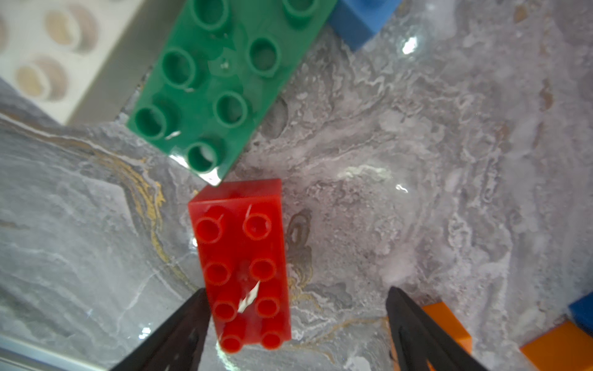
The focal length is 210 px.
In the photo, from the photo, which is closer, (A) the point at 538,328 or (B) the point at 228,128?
(B) the point at 228,128

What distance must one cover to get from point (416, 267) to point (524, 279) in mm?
63

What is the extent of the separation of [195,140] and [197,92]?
13 mm

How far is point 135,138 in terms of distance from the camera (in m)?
0.082

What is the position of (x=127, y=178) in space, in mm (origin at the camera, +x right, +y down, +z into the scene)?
(-70, -1, 86)

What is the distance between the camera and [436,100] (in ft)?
0.272

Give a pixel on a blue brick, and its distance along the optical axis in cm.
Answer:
(359,16), 5.7 cm

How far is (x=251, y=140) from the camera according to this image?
8.4 centimetres

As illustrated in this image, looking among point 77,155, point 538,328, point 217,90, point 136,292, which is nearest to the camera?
point 217,90

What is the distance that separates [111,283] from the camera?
10.0 cm

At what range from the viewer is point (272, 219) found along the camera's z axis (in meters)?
0.073

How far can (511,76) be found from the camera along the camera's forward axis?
82 mm

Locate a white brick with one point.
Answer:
(48, 48)

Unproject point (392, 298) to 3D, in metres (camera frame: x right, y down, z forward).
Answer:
(0.040, 0.046, 0.088)

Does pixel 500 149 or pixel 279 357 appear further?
pixel 279 357

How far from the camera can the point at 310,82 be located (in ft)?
0.258

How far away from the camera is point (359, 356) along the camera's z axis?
123 mm

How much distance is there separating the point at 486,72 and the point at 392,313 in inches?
3.88

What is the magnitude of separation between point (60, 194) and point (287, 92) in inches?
4.03
